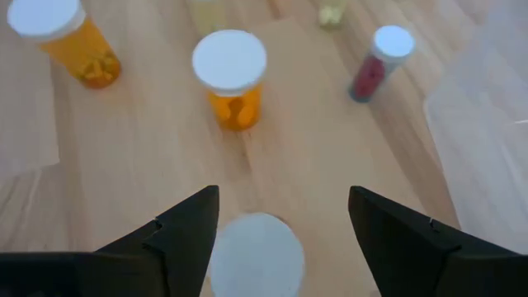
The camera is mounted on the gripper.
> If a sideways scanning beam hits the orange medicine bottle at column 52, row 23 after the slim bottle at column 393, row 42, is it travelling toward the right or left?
Left
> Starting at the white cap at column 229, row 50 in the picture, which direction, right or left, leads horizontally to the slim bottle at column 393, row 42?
Right
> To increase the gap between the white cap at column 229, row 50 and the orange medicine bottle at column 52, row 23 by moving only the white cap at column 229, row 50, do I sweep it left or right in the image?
Right
